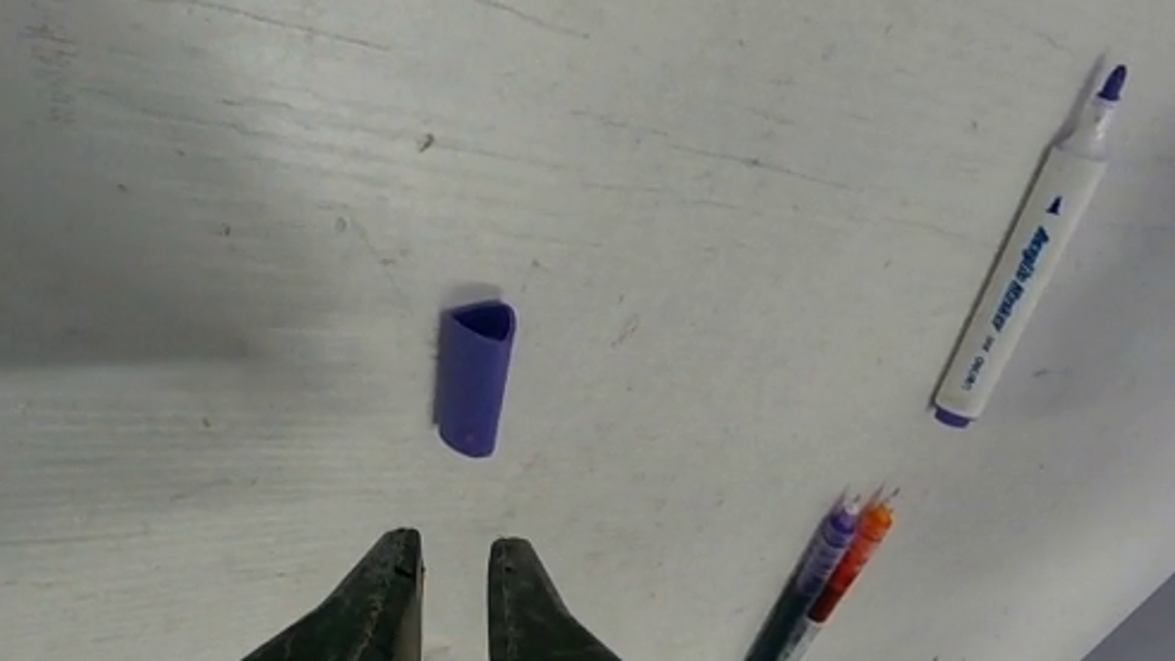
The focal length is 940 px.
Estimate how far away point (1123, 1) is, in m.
0.204
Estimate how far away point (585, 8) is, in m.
0.145
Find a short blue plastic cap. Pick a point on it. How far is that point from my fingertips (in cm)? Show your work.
Where the fingertips would meet: at (457, 558), depth: about 14.9 cm
Short blue plastic cap: at (477, 374), depth: about 17.5 cm
Ahead = object depth - fingertip depth = 17.5 - 14.9 = 2.6 cm
Right of the fingertips: about 0.3 cm
Down from the fingertips: about -3.1 cm
Distance = sqrt(ahead^2 + right^2 + down^2) = sqrt(2.6^2 + 0.3^2 + (-3.1)^2) = 4.1 cm
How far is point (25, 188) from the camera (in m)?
0.124
